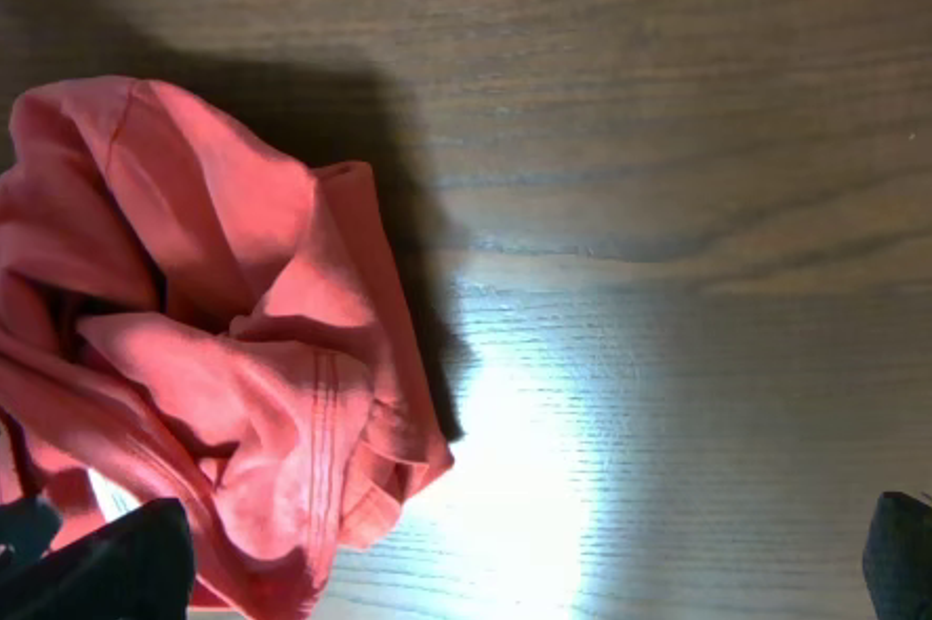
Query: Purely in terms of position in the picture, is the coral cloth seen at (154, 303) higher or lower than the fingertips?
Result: The coral cloth seen at (154, 303) is higher in the picture.
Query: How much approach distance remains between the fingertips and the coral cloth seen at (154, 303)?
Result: Around 0.167 meters forward.
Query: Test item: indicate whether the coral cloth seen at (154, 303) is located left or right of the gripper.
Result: Left, that's it.
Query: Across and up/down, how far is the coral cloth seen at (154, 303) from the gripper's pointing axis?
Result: Move the gripper 0.145 meters left and 0.040 meters down.
